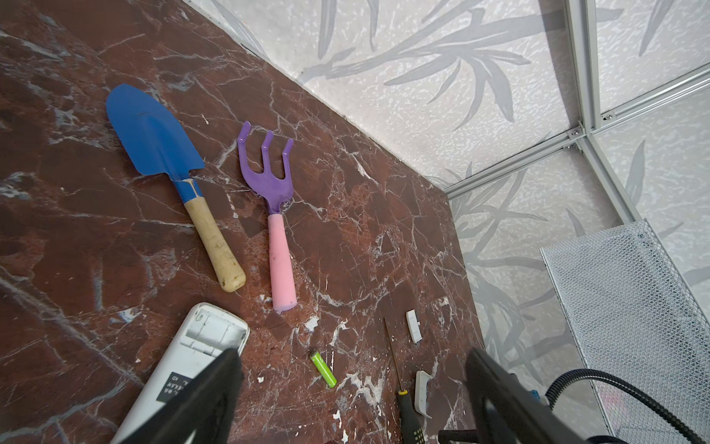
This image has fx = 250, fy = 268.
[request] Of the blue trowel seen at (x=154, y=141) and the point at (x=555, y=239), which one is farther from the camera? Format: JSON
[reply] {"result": "point at (x=555, y=239)"}
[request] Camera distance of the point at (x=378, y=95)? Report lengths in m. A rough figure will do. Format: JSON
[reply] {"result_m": 0.52}
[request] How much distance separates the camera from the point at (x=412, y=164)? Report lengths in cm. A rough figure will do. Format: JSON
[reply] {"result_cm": 74}
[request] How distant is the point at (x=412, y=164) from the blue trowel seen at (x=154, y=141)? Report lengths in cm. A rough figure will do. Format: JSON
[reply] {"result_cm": 62}
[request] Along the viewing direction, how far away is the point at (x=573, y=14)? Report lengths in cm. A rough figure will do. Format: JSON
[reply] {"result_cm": 38}
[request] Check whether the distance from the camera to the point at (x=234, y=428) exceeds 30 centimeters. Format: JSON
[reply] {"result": false}
